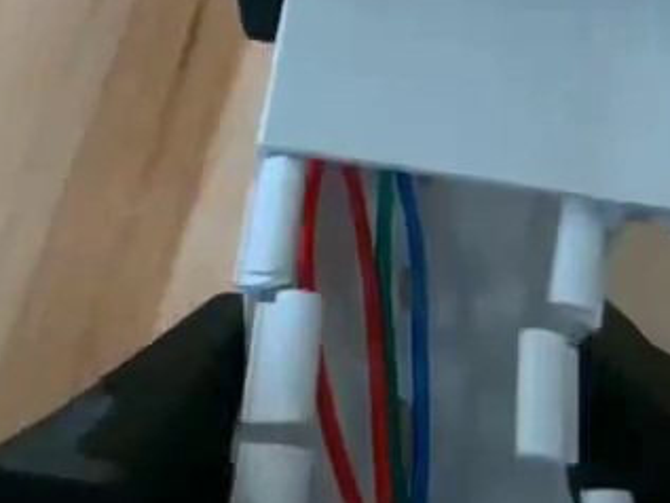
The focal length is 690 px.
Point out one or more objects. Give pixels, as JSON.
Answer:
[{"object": "cables", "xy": [377, 349]}]

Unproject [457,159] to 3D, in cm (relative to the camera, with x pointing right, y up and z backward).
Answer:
(1.3, 1.0, -7.2)

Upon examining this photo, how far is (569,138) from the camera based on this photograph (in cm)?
7.4

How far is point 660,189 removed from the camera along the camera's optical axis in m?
0.072

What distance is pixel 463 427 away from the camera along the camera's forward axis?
0.102m

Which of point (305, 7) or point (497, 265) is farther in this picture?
point (497, 265)

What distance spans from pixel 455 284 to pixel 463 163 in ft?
0.113

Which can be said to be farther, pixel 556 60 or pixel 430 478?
pixel 430 478

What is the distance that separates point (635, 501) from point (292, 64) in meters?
0.062

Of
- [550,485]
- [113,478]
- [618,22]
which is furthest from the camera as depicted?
[550,485]

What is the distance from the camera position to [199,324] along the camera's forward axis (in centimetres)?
9.3

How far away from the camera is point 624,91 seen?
7.5 cm

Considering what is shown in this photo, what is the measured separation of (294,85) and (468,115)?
0.019 m

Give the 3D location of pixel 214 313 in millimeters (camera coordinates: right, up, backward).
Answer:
(-17, -9, -96)

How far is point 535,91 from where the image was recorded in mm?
75

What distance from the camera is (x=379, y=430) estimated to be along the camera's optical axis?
0.101 m

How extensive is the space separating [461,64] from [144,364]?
0.163ft

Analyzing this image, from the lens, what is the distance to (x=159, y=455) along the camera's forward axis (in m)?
0.067
